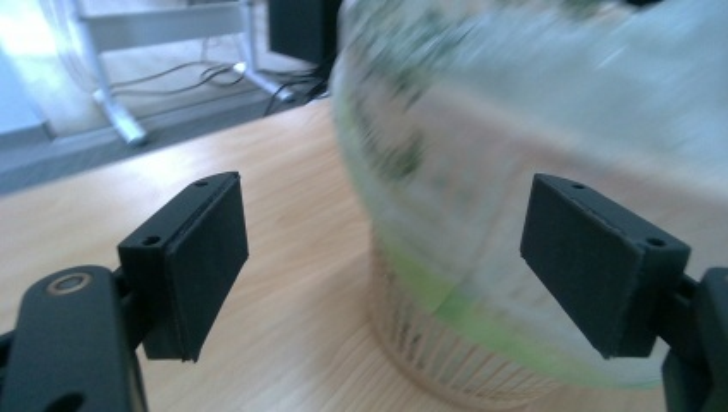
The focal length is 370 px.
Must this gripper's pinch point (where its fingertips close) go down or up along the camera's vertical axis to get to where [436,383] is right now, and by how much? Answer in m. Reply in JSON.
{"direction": "down", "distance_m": 0.140}

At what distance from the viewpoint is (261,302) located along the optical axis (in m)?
0.35

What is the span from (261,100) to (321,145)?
151.8 centimetres

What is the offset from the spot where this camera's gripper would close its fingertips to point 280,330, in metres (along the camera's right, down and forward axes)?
(-0.079, 0.115, 0.222)

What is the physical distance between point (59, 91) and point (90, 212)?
1.80 metres

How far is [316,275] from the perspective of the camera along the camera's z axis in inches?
14.98

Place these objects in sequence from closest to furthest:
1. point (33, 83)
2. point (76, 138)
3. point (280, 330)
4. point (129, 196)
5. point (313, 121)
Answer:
point (280, 330)
point (129, 196)
point (313, 121)
point (76, 138)
point (33, 83)

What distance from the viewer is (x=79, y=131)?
1510 millimetres

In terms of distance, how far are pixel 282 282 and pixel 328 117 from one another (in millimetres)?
341

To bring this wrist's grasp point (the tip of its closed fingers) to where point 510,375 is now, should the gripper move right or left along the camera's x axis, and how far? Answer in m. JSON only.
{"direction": "right", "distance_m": 0.089}

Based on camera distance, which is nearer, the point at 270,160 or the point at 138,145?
the point at 270,160

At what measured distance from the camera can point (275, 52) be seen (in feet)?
7.10

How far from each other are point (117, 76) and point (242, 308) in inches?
83.91

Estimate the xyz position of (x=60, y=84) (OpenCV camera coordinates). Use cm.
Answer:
(-144.1, -57.7, 175.6)

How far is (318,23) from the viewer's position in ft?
6.09

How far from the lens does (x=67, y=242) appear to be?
14.65 inches

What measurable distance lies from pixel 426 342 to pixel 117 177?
1.369 feet

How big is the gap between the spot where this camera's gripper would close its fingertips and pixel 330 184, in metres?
0.39

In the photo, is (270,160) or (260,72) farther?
(260,72)

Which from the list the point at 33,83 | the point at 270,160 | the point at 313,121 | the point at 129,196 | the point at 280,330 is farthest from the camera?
the point at 33,83

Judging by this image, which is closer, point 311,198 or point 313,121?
point 311,198

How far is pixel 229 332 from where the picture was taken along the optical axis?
1.058 ft

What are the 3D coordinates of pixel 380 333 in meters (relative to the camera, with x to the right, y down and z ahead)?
(0.014, 0.110, 0.321)

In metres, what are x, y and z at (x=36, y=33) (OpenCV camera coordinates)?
(-1.867, -0.987, 2.115)

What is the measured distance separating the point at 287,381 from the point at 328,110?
0.46m

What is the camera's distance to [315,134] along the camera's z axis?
581 millimetres

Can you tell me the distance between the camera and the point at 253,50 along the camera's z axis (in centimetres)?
202.5
